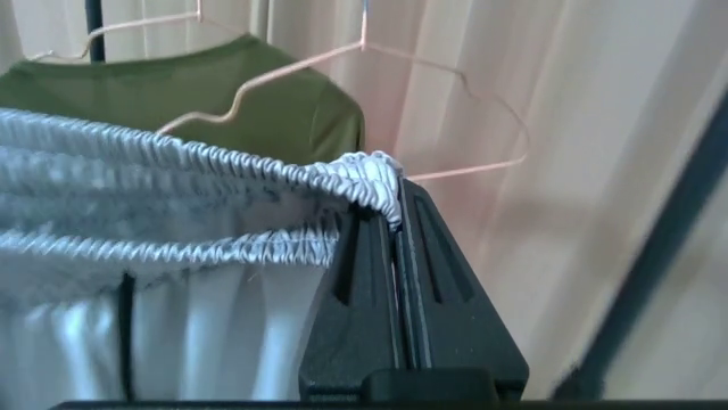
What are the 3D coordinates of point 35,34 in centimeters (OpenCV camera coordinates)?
(-100.7, -52.5, 110.9)

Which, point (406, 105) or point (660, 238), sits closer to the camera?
point (660, 238)

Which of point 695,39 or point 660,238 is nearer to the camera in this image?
point 660,238

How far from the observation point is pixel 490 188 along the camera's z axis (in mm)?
565

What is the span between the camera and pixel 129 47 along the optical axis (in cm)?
88.8

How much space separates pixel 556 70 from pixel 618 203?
0.19 meters

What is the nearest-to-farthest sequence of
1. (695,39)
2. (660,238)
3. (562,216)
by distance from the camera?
(660,238), (695,39), (562,216)

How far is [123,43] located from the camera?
0.90m

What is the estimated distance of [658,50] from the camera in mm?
418

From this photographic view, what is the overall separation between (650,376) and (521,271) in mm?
225

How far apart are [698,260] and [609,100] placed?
0.23 metres

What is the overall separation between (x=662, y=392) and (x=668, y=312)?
13.5cm

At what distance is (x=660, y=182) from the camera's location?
1.494 ft

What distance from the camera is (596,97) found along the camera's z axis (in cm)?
46.2

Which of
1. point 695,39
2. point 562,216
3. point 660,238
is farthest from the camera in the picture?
point 562,216

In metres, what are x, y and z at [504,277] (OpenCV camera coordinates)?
(0.229, 0.116, 0.597)

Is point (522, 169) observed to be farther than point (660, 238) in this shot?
Yes

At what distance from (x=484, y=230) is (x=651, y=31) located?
32.6 centimetres

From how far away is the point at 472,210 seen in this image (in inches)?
23.25

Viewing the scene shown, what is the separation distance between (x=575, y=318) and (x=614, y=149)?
0.855ft

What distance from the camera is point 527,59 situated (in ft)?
1.60

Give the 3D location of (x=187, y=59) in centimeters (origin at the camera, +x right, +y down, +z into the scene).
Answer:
(-21.2, -17.6, 43.8)

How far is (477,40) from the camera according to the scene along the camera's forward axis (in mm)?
511
